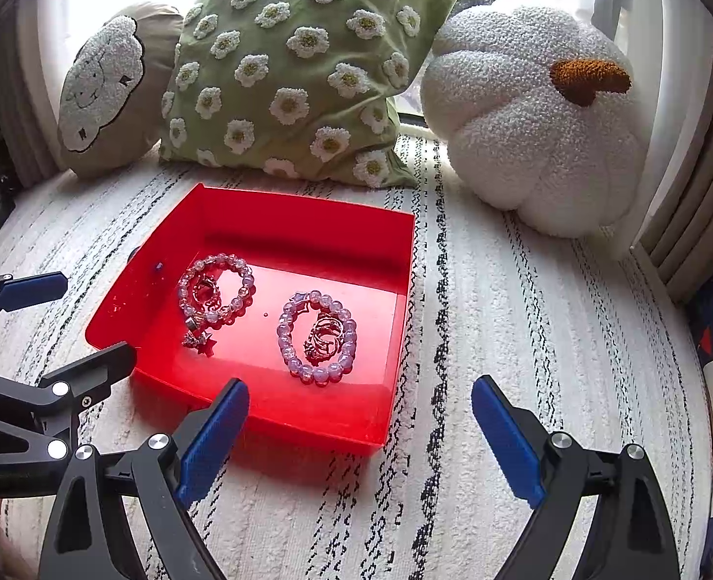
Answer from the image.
**Tell me: the surface at <208, 458> or the red tray at <312, 204>, which is nearer the camera?**
The surface at <208, 458> is closer to the camera.

**Tell me: the surface at <145, 430> or the surface at <168, 373>, which is nearer the camera?**
The surface at <145, 430> is closer to the camera.

**Tell me: the surface at <342, 94> or the surface at <538, 427>, which is nearer the camera?**
The surface at <538, 427> is closer to the camera.

**Tell me: the surface at <354, 207> or the surface at <524, 438>, which is nearer the camera?**
The surface at <524, 438> is closer to the camera.

